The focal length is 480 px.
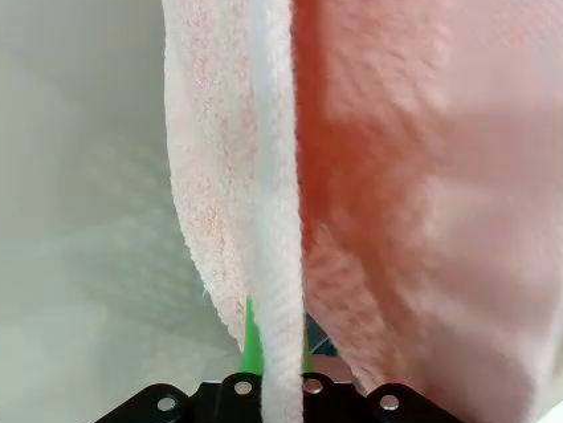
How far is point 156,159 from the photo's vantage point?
1.500ft

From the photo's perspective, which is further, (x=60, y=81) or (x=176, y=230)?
(x=176, y=230)

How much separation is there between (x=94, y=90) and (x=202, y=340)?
11.73 inches

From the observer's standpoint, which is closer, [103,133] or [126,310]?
[103,133]

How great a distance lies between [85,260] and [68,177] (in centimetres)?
8.9

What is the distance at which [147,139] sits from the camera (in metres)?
0.449

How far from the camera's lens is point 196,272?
0.505 meters

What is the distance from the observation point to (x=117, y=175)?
1.474 feet

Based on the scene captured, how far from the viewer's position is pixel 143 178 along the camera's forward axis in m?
0.459

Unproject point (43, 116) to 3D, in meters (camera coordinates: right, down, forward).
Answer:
(-0.225, -0.090, 0.409)

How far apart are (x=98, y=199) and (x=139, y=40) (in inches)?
6.31

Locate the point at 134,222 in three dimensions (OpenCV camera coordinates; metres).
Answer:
(-0.148, 0.011, 0.468)

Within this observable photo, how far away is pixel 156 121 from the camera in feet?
1.465

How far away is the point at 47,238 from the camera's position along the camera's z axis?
0.443 metres

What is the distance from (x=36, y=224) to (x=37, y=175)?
0.051 meters

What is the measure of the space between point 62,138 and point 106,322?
204 millimetres

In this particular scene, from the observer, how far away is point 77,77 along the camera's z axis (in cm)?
41.0

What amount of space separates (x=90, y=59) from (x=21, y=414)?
0.423m

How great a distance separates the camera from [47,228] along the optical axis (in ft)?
1.445

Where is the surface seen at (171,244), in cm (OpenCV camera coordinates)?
(-11.4, 3.5, 48.7)
